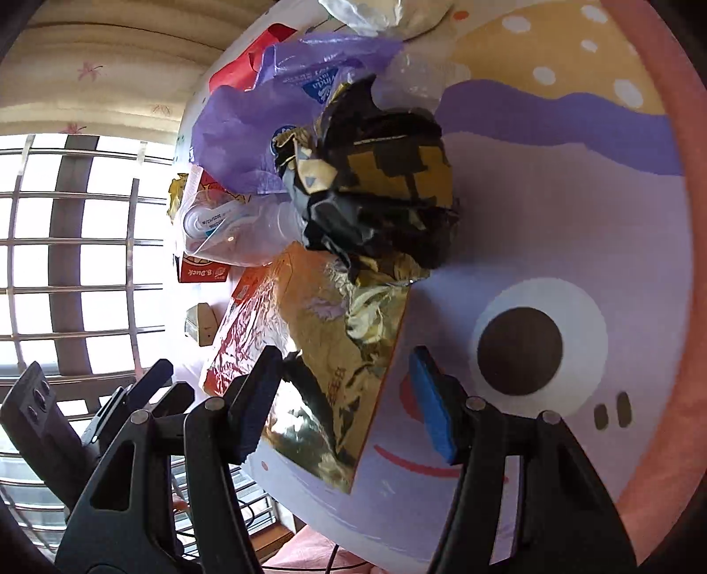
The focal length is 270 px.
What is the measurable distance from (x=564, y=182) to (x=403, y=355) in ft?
0.42

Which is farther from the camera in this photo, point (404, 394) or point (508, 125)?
point (404, 394)

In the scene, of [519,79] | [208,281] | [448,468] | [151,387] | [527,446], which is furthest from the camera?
[208,281]

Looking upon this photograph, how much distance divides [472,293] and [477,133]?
0.276 ft

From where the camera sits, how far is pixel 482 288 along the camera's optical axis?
0.400 ft

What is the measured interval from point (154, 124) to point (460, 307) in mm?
690

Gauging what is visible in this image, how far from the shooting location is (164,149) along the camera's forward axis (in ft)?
1.98

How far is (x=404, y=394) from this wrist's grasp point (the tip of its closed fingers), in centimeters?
5.3

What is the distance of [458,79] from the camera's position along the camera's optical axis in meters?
0.12

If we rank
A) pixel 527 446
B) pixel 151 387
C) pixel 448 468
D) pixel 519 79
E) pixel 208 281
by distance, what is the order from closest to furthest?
pixel 527 446 < pixel 519 79 < pixel 448 468 < pixel 151 387 < pixel 208 281

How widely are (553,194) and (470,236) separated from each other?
49 millimetres

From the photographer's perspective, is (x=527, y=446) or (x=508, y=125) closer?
(x=527, y=446)

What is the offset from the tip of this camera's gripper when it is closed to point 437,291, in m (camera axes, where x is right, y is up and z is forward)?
(0.045, 0.028, 0.008)

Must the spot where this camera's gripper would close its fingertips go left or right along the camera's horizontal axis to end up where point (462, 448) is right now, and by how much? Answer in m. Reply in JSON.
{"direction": "right", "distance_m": 0.033}

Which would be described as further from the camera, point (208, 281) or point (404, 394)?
point (208, 281)

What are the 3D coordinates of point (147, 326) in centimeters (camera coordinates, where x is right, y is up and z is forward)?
(-57.3, -14.6, 60.6)

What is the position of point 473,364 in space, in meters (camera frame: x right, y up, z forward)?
(0.065, -0.046, 0.124)

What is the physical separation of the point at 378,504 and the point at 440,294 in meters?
0.19

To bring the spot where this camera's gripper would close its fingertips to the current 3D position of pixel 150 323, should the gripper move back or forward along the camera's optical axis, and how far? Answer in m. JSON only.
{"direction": "forward", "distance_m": 0.485}

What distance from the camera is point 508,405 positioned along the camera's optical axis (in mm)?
111

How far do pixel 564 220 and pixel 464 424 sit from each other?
99 millimetres

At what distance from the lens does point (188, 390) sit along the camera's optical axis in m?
0.16

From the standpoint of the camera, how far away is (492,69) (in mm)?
103

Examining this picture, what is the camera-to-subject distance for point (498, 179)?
11.3 cm

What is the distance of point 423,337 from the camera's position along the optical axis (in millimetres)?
143

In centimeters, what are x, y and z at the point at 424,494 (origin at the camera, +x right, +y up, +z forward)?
(5.4, -15.5, 14.0)

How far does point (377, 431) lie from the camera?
16.4 centimetres
